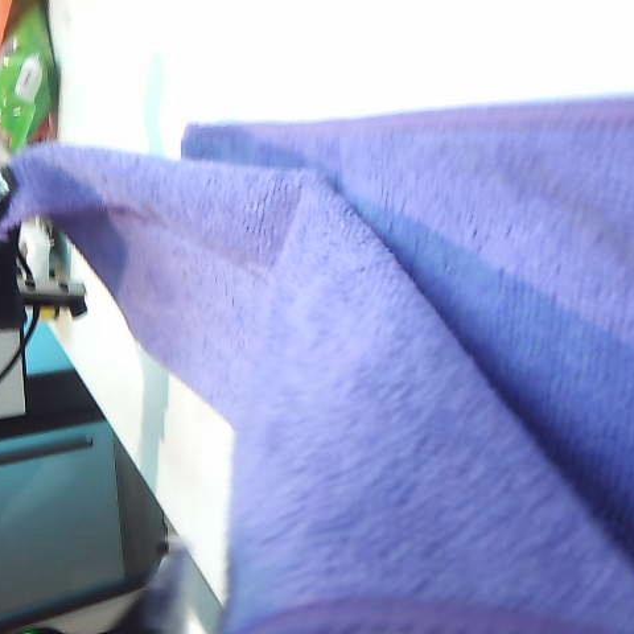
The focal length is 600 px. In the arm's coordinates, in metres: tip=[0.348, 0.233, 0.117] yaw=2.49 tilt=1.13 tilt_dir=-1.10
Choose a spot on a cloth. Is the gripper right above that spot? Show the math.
Cloth: pixel (458, 395)
Where the gripper would land: (415, 507)
Error right in the image ≈ -0.014 m (measured in the arm's xy plane; from this camera angle, the point appears right of the landing spot)
Error up in the image ≈ 0.016 m
Image right, in the arm's axes = (cos(yaw), sin(yaw)) = (cos(2.49), sin(2.49)) = (-0.795, 0.606)
Image up, in the arm's axes = (-sin(yaw), cos(yaw)) = (-0.606, -0.795)
Move = error right · image right + error up · image up = -0.014 · (-0.795, 0.606) + 0.016 · (-0.606, -0.795) = (0.001, -0.021) m
Goal = tip + move = (0.348, 0.233) + (0.001, -0.021) = (0.349, 0.212) m
Distance to move = √(0.001² + (-0.021)²) = 0.021 m
Lined up (within 0.02 m)? 0.021 ≥ 0.02, so no
